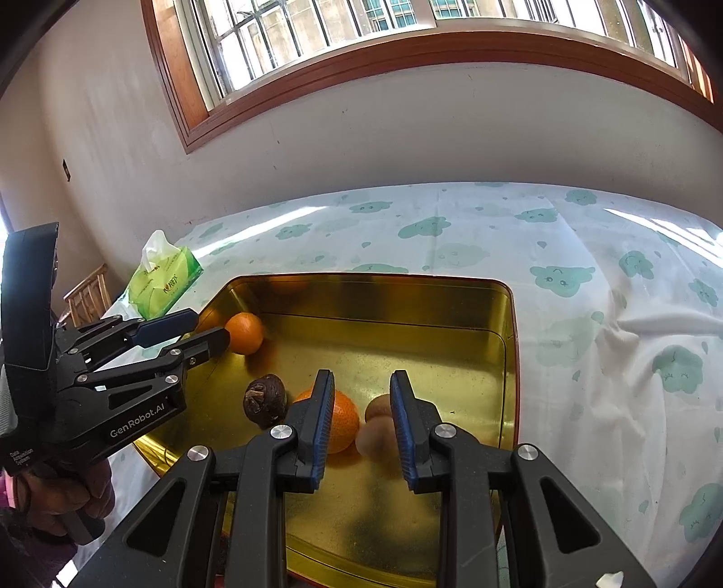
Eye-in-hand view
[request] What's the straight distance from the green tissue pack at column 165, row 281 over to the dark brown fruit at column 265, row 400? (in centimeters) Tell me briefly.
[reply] 29.4 cm or so.
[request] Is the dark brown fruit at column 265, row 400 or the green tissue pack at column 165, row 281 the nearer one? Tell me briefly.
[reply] The dark brown fruit is nearer.
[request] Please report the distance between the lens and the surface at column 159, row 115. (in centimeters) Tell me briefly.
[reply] Maybe 57.8 cm.
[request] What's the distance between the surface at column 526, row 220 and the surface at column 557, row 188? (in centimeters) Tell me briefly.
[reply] 14.7 cm
